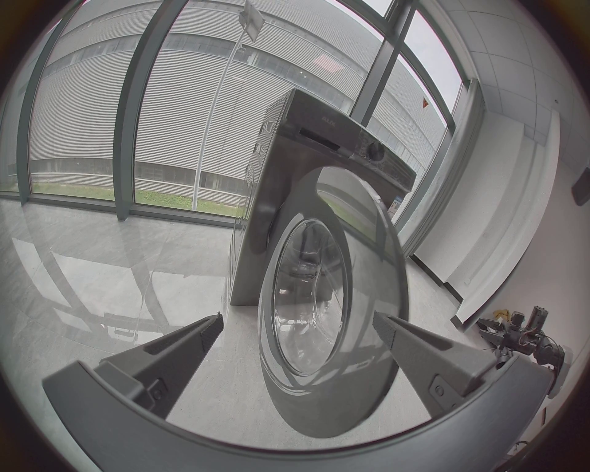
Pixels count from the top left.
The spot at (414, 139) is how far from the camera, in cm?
125.0 centimeters.
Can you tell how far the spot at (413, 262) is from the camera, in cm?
224.0 centimeters.
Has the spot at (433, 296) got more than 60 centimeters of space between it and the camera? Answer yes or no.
Yes.
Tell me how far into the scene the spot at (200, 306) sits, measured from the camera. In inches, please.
24.1 inches.
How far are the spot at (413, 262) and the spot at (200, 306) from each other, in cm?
289.5 centimeters.
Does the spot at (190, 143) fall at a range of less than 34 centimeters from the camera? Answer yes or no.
No.
